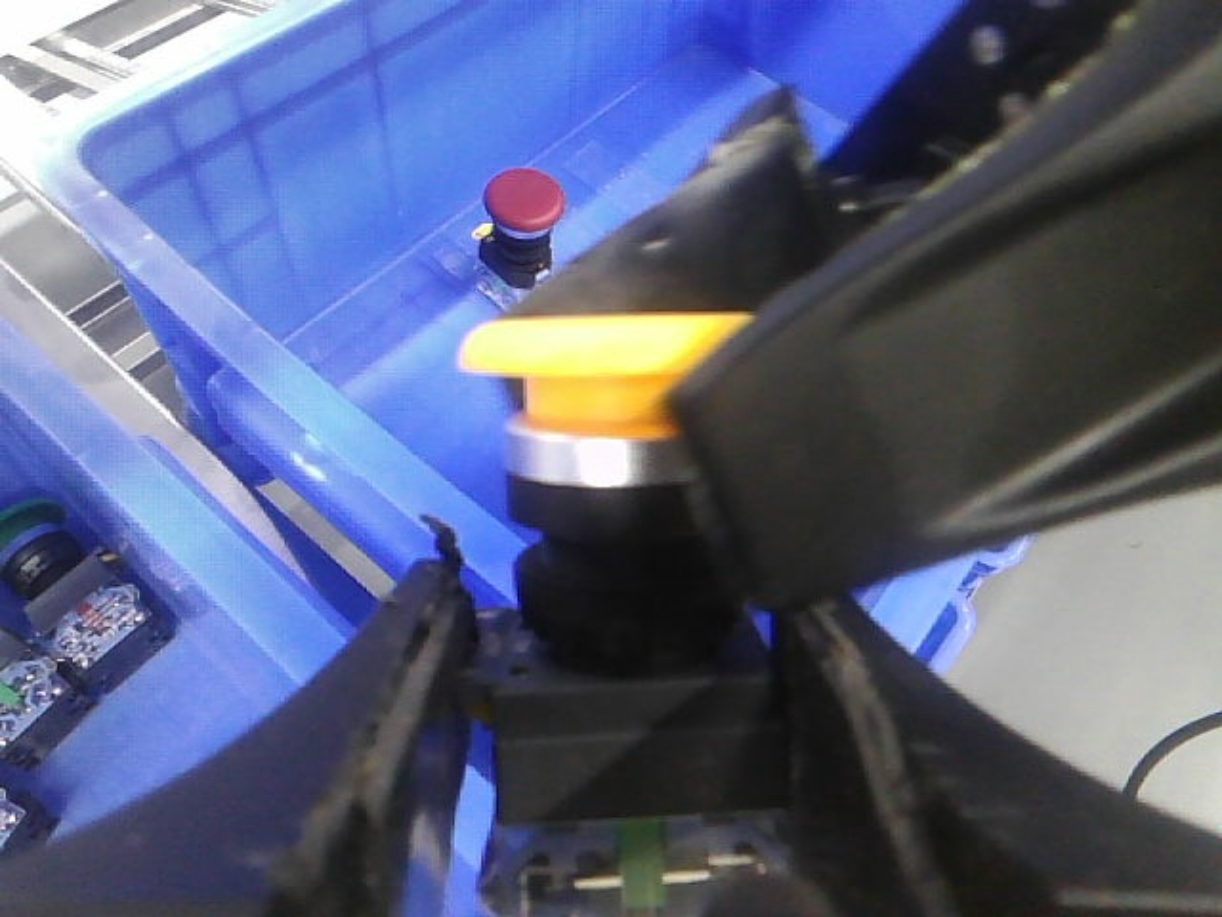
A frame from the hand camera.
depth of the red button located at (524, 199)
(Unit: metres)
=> ~0.442 metres
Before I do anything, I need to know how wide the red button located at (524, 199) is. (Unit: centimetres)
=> ~3.8 centimetres
